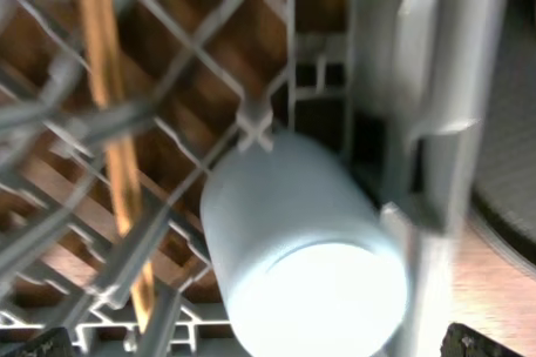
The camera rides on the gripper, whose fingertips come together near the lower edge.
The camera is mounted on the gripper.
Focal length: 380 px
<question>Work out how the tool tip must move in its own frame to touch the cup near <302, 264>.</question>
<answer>Right: 1.2cm, up: 1.1cm, forward: 2.0cm.</answer>
